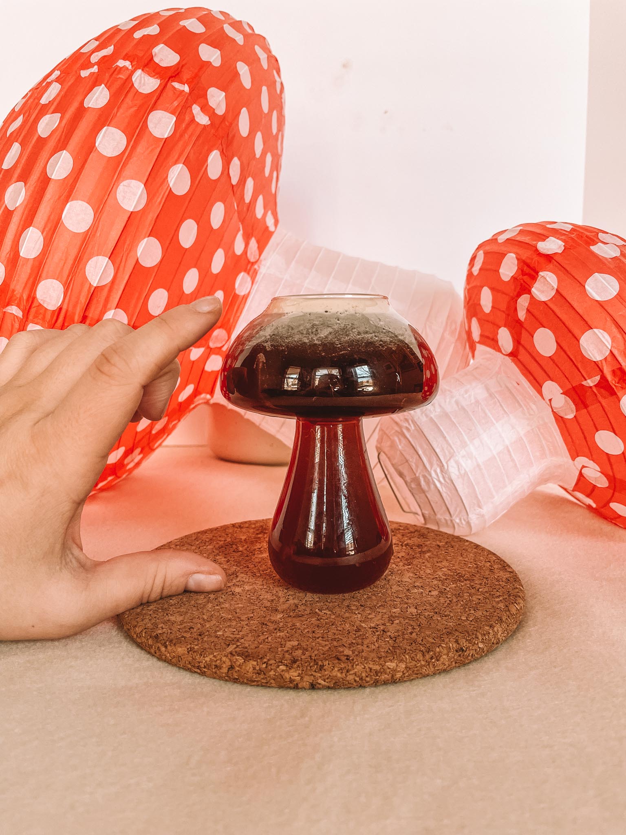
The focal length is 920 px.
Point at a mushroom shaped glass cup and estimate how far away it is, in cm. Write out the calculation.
Location: (328, 414)
Endpoints: (331, 294), (331, 592)
Apparent size = 592 − 294 = 298 px
Physical size ≈ 14.0 cm
Distance = focal length × physical size / apparent size = 920 × 14.0 / 298 = 43.2 cm
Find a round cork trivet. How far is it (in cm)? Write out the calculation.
Location: (335, 630)
Endpoints: (124, 626), (522, 603)
Apparent size = √((522 − 124)² + (626 − 603)²) = 399 px
Physical size ≈ 18.8 cm
Distance = focal length × physical size / apparent size = 920 × 18.8 / 399 = 43.3 cm
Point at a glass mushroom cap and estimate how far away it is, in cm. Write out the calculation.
Location: (329, 359)
Endpoints: (224, 361), (433, 359)
Apparent size = √((433 − 224)² + (361 − 359)²) = 209 px
Physical size ≈ 9.4 cm
Distance = focal length × physical size / apparent size = 920 × 9.4 / 209 = 41.4 cm
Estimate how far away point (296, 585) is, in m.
0.466
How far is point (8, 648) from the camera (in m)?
0.424
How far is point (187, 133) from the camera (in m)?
0.532
